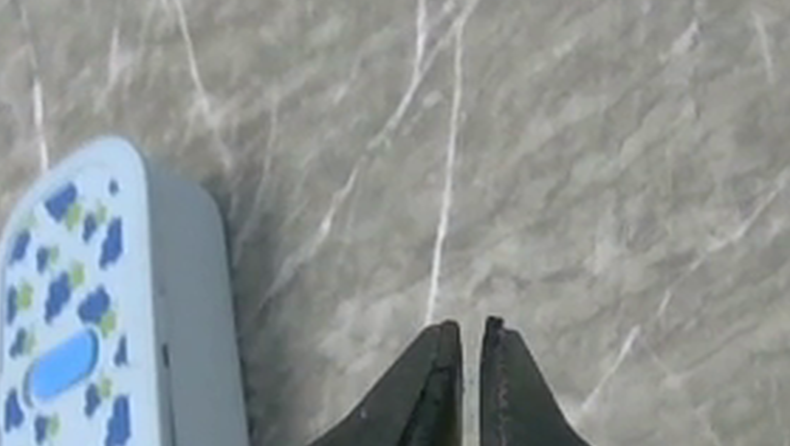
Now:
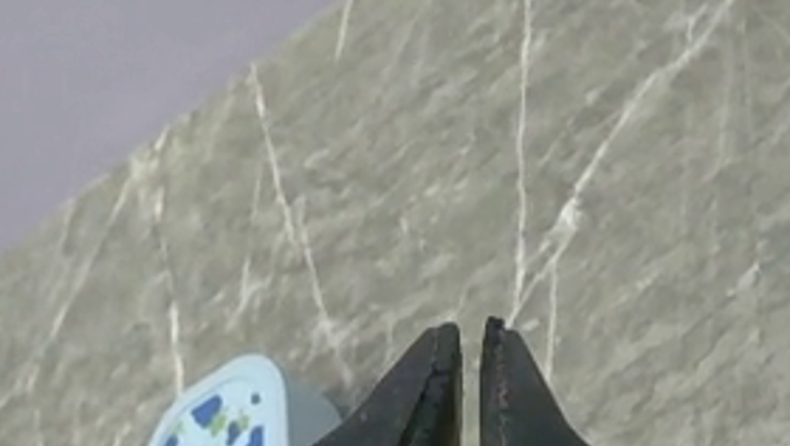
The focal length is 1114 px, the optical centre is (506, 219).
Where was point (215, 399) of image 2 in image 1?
[70, 187]
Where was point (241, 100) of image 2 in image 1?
out of view
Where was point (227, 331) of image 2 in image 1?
[95, 112]
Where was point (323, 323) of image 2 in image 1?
[199, 100]
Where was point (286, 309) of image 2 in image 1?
[159, 85]
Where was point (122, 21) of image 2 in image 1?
out of view
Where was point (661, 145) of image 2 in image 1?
out of view
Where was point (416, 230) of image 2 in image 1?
out of view
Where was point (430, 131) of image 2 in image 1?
out of view
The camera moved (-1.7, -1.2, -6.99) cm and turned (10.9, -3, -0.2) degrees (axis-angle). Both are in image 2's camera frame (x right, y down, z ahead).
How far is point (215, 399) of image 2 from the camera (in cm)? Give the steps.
Same point in image 1: (70, 187)
Lens distortion: small
With the camera's turn undone = (70, 187) rotated by (-10.9, 3, 0.2) degrees = (131, 398)
Shift in x = 131 − 215 = -84 px
Pixels from centre = 131 − 506 = -375 px
Depth = (focal length × move right − pixels from centre × move ahead) / shift = (1114 × (-1.7) − (-375) × (-6.99)) / (-84) = (-1893.8 − 2621.25) / (-84) = -4515.05 / (-84) = 53.8 cm
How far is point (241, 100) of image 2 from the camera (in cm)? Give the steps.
Same point in image 1: out of view, so can't triangulate
Depth ≈ 75.1 cm
